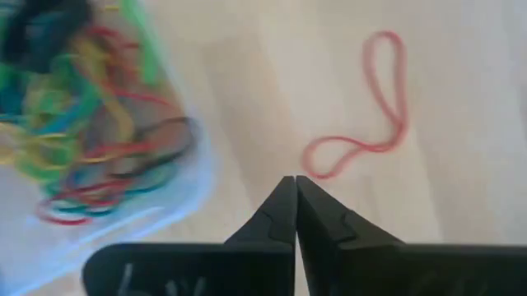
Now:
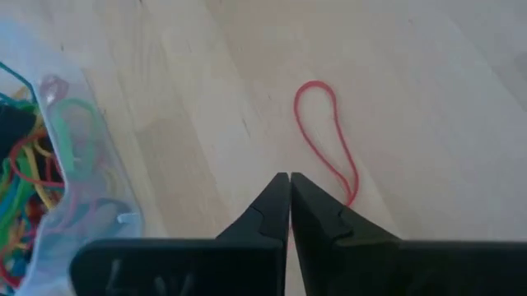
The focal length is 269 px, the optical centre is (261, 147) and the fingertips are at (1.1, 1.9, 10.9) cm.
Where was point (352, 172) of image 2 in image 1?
[400, 116]
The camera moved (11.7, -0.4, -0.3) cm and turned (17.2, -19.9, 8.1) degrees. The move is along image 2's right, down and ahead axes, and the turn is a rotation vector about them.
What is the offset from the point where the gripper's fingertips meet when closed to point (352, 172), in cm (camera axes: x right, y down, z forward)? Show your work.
Match in image 1: (400, 116)
Lens distortion: small
With the camera's turn undone = (400, 116) rotated by (-17.2, 19.9, -8.1) degrees = (549, 168)
Shift in x = 549 − 352 = 197 px
Pixels from centre = 549 − 261 = 288 px
Depth = (focal length × move right − pixels from centre × move ahead) / shift = (269 × 11.7 − 288 × (-0.3)) / 197 = (3147.3 − (-86.4)) / 197 = 3233.7 / 197 = 16.4 cm
Right of the camera = (x − centre x) × depth / focal length = (352 − 261) × 16.4 / 269 = 5.5 cm
Down from the camera = (y − centre y) × depth / focal length = (172 − 147) × 16.4 / 269 = 1.5 cm
From the fingertips = (right, down, depth) − fingertips = (5.5, 1.5, 16.4) − (1.1, 1.9, 10.9) = (4.4, -0.4, 5.5) cm
Between the fingers? no
